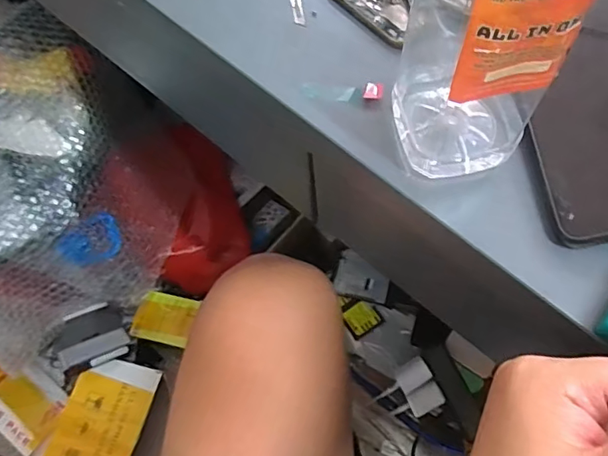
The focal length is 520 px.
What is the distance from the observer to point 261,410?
378 mm

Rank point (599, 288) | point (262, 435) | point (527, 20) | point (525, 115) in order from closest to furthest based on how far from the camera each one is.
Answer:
1. point (527, 20)
2. point (599, 288)
3. point (525, 115)
4. point (262, 435)

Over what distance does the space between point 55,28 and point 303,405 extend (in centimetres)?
56.1

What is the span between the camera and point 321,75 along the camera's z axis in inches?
11.23

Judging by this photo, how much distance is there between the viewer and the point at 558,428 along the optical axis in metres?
0.191

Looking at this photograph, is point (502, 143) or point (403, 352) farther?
point (403, 352)

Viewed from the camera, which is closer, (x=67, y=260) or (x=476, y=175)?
(x=476, y=175)

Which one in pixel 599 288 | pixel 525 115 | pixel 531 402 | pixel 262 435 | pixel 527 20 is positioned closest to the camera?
pixel 527 20

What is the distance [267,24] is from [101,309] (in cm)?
76.1

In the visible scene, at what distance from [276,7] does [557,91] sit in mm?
168

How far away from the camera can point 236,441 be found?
37.2cm

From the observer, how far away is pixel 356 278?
74.6cm

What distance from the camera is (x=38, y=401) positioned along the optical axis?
92.4 centimetres

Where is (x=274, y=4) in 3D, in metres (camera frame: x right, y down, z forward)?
(-0.016, -0.132, 0.306)

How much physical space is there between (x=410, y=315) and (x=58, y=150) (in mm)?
489

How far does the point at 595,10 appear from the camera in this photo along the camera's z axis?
10.10 inches

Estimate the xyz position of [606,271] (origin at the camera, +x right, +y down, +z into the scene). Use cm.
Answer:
(14.5, 2.1, 23.3)

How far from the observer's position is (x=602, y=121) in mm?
242

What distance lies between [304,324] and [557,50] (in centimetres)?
27.6

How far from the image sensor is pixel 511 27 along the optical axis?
156 millimetres

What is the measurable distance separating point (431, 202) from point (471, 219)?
0.022 m

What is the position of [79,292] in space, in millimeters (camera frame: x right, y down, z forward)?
(-284, 80, 736)

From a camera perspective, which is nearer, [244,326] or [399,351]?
[244,326]
